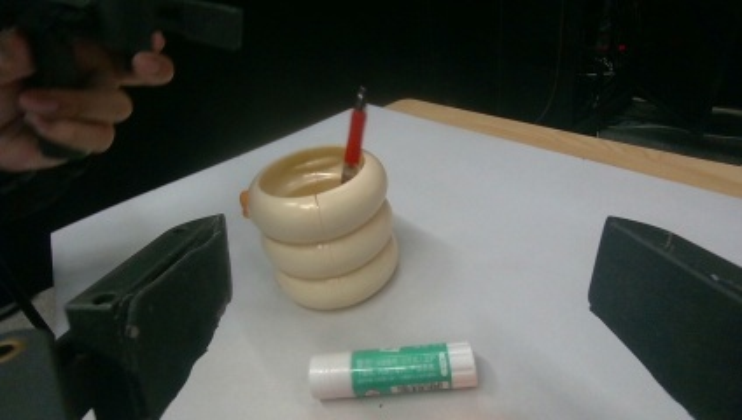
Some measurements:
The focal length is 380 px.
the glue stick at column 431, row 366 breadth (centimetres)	2.4
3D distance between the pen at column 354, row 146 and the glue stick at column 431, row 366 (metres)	0.154
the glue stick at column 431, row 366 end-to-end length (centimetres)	9.5
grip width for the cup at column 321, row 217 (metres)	0.095
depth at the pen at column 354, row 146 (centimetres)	27.4
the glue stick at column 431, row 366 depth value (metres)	0.213
